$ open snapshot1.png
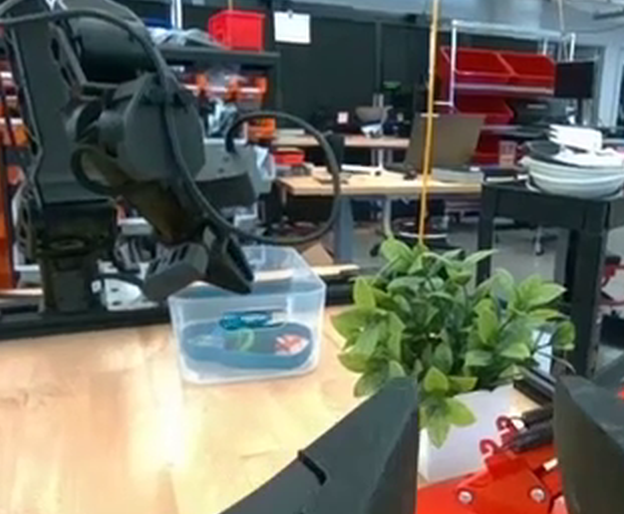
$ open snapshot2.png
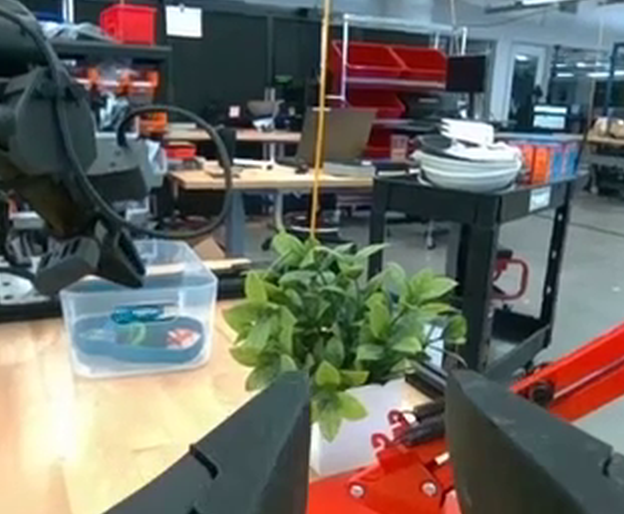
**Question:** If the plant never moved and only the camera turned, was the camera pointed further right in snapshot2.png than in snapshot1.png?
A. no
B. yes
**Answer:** B.

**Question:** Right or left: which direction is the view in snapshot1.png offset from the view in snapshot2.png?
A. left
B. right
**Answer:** A.

